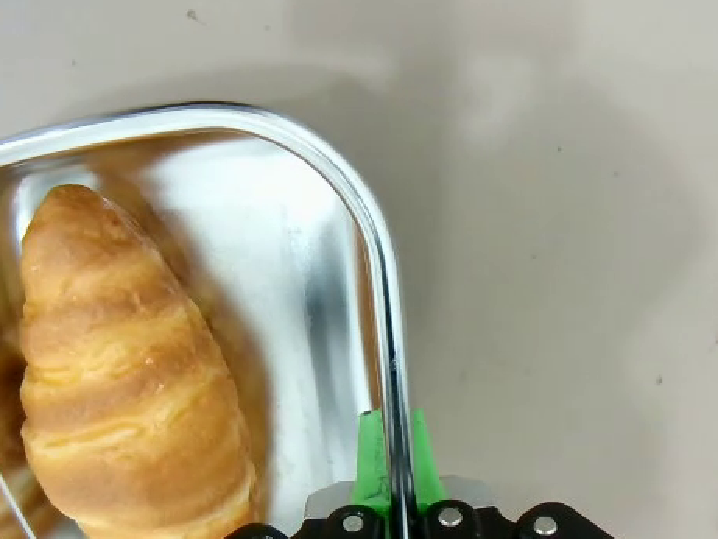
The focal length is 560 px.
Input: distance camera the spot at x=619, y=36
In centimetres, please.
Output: Maybe 13.8 cm.
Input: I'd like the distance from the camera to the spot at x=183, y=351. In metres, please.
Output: Somewhere near 0.139 m.
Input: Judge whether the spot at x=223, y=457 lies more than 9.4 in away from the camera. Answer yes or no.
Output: No.
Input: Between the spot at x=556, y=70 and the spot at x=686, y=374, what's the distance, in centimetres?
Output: Approximately 10.9 cm.
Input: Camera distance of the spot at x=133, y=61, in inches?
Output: Close to 6.1 in.
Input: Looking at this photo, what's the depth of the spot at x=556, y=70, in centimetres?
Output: Roughly 14.4 cm.
